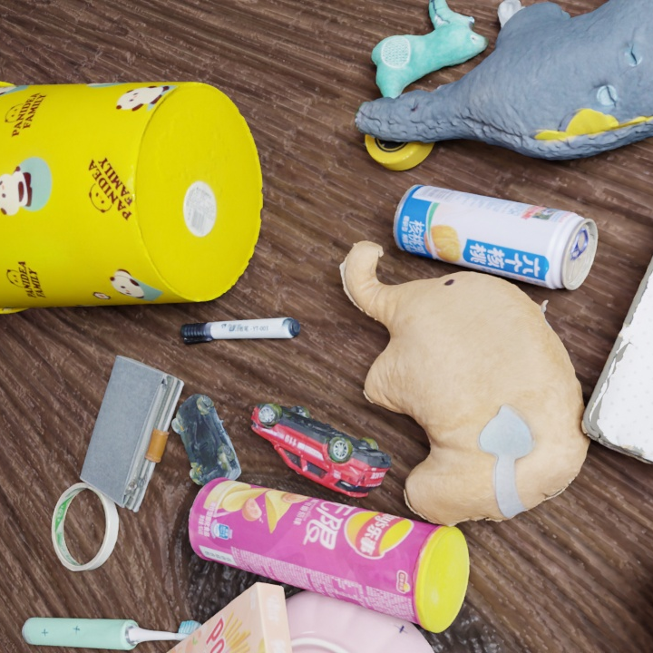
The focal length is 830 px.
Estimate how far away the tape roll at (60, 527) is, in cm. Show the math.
Edge pixels: (84, 482), (84, 571)
True span across the view ≈ 8.9 cm
Apparent span = 571 - 482 = 89 px
Distance from the camera = focal length · true span / apparent span = 830 · 8.9 / 89 = 83.0 cm
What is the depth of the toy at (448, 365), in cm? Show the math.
Edge pixels: (371, 241), (481, 520)
True span across the view ≈ 21.0 cm
Apparent span = √((481 - 371)² + (520 - 241)²) = 300 px
Distance from the camera = focal length · true span / apparent span = 830 · 21.0 / 300 = 58.1 cm
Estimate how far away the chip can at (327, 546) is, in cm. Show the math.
Edge pixels: (194, 500), (466, 586)
True span across the view ≈ 21.6 cm
Apparent span = √((466 - 194)² + (586 - 500)²) = 285 px
Distance from the camera = focal length · true span / apparent span = 830 · 21.6 / 285 = 62.9 cm
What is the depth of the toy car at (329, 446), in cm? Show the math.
Edge pixels: (251, 415), (385, 476)
True span across the view ≈ 11.6 cm
Apparent span = √((385 - 251)² + (476 - 415)²) = 147 px
Distance from the camera = focal length · true span / apparent span = 830 · 11.6 / 147 = 65.5 cm
